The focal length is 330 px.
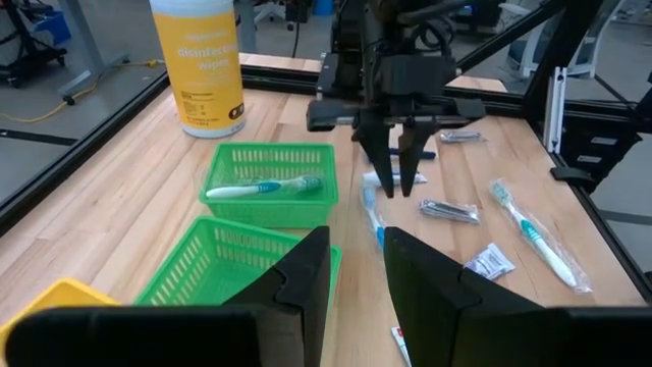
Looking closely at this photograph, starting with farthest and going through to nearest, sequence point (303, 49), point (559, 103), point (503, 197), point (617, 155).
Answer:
point (303, 49) > point (617, 155) > point (559, 103) > point (503, 197)

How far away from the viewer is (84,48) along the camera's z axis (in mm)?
2373

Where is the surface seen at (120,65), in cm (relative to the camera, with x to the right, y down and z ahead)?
(-168.4, -97.7, 264.4)

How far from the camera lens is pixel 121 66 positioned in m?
2.645

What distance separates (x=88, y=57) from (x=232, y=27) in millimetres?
2643

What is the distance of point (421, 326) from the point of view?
7.5 centimetres

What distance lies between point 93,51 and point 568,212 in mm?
3036

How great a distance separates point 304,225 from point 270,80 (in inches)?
15.48

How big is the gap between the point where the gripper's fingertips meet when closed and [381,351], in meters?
0.237

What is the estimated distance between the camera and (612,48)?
3424 millimetres

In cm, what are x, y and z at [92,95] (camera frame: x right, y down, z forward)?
(-164.2, -63.3, 226.7)

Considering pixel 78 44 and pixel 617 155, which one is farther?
pixel 78 44

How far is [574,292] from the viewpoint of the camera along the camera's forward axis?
1.180 ft

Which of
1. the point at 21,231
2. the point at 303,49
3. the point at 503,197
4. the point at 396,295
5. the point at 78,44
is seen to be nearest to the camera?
the point at 396,295

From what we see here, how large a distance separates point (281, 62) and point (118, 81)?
7.508ft

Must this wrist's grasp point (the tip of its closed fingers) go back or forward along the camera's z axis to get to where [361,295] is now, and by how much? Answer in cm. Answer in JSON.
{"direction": "forward", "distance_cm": 23.4}

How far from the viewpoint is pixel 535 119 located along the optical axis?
635 millimetres

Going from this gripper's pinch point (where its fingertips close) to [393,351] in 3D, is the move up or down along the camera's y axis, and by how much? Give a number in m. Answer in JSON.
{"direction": "down", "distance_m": 0.133}

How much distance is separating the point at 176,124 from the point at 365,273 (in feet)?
1.353

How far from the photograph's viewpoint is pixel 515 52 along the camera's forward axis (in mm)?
2353

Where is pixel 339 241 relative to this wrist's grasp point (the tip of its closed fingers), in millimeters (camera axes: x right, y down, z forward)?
(3, 46, 286)

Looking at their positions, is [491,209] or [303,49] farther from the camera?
[303,49]

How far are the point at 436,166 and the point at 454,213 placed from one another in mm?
107

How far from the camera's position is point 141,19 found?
3419 mm

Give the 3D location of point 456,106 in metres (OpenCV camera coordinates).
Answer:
(0.130, -0.081, 0.334)

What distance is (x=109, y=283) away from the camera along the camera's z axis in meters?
0.336

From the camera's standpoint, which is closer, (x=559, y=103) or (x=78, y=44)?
(x=559, y=103)
